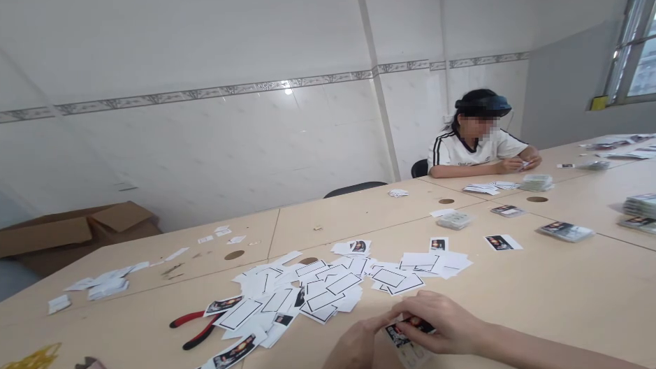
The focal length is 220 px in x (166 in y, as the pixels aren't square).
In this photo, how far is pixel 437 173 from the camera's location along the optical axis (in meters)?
1.026

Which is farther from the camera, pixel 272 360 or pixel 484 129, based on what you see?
pixel 484 129

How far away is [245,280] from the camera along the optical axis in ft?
1.676

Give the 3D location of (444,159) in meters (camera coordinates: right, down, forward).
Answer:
(0.595, -0.174, 1.071)

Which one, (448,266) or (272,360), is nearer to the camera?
(272,360)

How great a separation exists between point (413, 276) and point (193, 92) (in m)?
2.142

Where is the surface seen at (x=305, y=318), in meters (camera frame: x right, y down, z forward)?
(-0.039, 0.297, 0.345)

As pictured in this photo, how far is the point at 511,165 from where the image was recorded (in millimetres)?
841

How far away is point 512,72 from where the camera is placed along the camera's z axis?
1.953 metres

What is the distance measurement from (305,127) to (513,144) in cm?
156.9

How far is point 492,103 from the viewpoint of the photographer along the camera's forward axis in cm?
90.0

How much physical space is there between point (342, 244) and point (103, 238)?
216.2 cm

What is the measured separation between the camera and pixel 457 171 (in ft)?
3.193

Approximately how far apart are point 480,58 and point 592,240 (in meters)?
2.419

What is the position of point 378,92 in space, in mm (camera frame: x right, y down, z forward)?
(440, -1004, 1966)

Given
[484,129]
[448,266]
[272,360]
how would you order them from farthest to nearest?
[484,129], [448,266], [272,360]

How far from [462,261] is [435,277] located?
7.7 cm

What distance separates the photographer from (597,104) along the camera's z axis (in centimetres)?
153.7

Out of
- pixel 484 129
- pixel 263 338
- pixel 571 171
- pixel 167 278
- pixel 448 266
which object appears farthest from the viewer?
pixel 484 129

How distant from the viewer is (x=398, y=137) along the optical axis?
2089 millimetres

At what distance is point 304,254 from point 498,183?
2.560ft

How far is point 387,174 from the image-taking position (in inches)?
87.96

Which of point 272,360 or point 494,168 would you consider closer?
point 272,360
